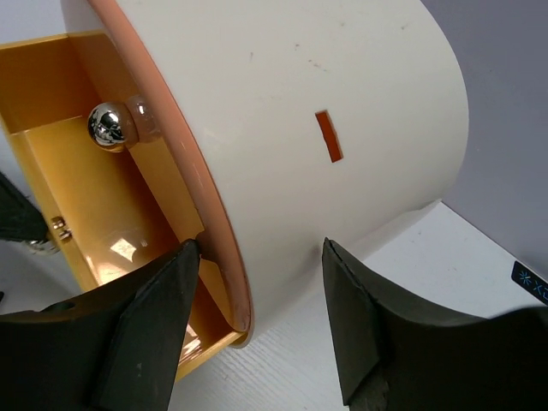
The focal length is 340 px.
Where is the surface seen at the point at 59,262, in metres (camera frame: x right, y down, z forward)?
(-0.201, 0.049, 0.311)

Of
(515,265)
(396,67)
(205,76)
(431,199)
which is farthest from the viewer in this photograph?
(515,265)

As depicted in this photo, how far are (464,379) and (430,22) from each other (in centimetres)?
17.1

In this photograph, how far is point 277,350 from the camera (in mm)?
332

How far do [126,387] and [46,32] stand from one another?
48.6cm

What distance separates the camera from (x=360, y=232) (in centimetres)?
16.0

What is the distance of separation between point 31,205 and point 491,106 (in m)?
0.416

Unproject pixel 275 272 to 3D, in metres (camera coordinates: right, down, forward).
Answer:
(0.000, 0.025, 0.137)

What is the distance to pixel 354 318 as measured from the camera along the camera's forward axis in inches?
3.66

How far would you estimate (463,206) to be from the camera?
1.524ft

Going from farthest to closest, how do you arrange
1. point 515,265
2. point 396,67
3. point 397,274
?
point 515,265
point 397,274
point 396,67

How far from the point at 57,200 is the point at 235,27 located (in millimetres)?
188

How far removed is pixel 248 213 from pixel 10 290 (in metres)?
0.290

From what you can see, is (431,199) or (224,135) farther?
(431,199)

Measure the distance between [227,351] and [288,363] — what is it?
0.203 feet

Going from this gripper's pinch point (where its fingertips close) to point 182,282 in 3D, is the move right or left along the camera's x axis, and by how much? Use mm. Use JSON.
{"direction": "left", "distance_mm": 28}

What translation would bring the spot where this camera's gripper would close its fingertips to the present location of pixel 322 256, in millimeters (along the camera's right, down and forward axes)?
(28, 4, 2)

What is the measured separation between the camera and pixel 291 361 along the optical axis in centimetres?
33.1

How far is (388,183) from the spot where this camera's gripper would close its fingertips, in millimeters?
66

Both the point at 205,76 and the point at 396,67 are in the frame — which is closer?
the point at 205,76

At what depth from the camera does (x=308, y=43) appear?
13.1cm

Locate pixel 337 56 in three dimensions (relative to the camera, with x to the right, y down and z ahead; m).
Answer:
(0.026, -0.062, 0.136)

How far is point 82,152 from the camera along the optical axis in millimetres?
252

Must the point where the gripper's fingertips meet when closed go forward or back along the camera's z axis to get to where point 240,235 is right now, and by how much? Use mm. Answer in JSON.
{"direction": "back", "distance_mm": 29}

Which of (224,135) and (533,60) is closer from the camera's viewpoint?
(224,135)

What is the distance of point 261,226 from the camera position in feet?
0.406

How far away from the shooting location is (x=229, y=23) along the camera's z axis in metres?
0.120
